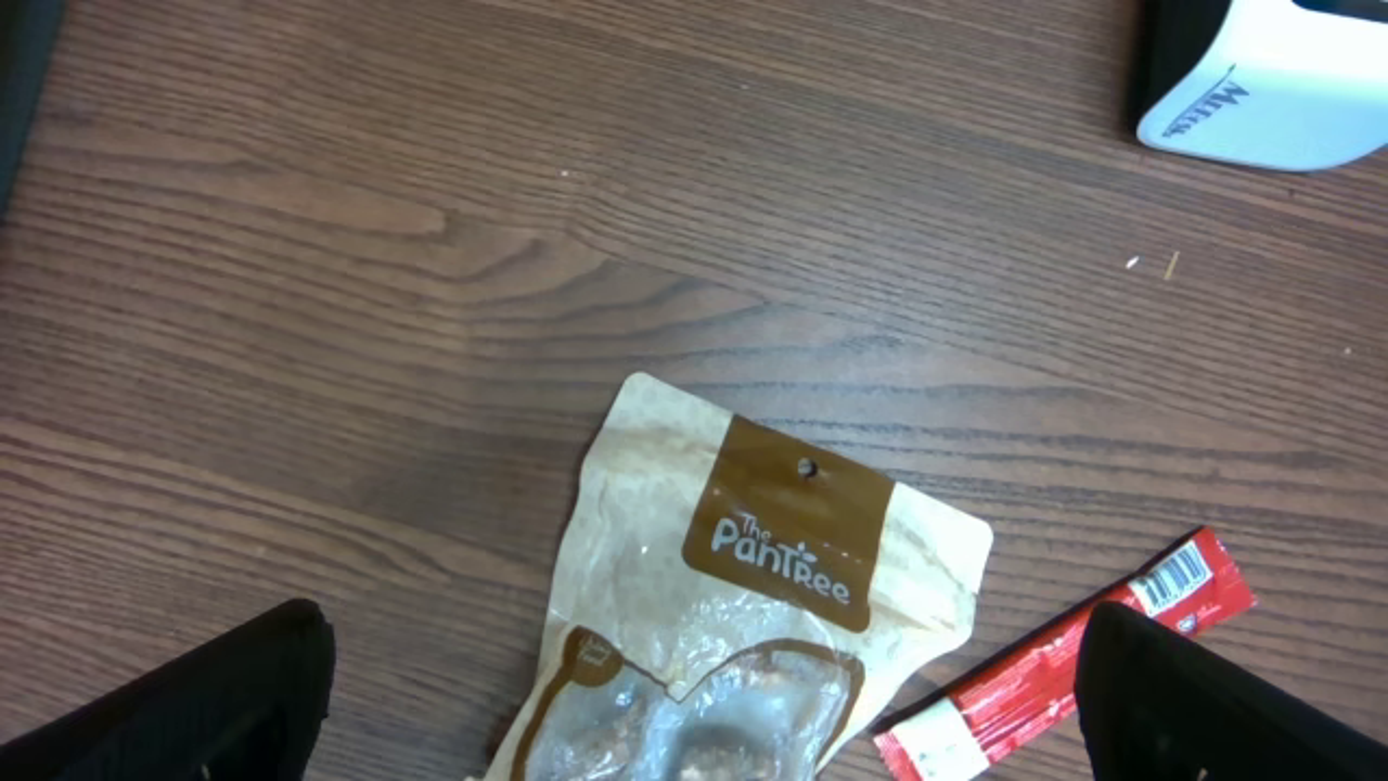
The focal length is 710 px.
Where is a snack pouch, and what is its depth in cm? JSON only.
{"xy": [768, 575], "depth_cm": 24.3}
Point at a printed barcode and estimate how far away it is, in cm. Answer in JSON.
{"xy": [1178, 575], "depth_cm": 27.4}
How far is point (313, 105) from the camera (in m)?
0.284
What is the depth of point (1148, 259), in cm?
29.0
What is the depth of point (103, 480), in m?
0.270
